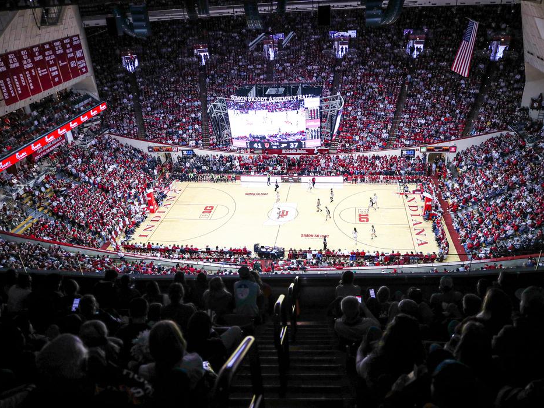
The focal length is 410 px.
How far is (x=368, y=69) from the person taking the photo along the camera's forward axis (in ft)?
124

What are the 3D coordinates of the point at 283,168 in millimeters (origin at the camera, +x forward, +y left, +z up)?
(33836, -910, 2883)

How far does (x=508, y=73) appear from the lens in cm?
3314

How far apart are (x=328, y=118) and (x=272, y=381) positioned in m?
30.3

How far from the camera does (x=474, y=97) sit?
33.8m

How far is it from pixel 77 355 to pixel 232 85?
122 feet

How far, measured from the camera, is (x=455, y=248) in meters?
23.2

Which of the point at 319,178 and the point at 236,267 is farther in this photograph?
the point at 319,178

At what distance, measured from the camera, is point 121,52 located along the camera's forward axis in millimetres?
32753

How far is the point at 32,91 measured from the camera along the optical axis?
27.8 meters

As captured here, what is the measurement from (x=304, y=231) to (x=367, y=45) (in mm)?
21820

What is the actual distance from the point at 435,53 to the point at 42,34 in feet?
102

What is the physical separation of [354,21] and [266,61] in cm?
919

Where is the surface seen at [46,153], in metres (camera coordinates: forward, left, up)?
(30.18, 16.34, 3.70)

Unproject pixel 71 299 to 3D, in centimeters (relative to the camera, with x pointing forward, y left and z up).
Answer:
(572, 276, -131)

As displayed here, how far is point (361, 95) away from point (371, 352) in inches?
1398

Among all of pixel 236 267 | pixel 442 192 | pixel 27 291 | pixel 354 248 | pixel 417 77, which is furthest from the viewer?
pixel 417 77

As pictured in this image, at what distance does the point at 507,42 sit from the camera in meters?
26.8

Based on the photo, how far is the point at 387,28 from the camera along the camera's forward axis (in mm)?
38886

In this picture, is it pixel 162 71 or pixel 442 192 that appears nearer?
pixel 442 192

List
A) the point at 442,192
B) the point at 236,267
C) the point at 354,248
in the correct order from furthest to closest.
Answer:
the point at 442,192 > the point at 354,248 > the point at 236,267

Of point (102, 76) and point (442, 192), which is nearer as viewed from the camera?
point (442, 192)

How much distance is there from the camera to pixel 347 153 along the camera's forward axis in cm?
3359
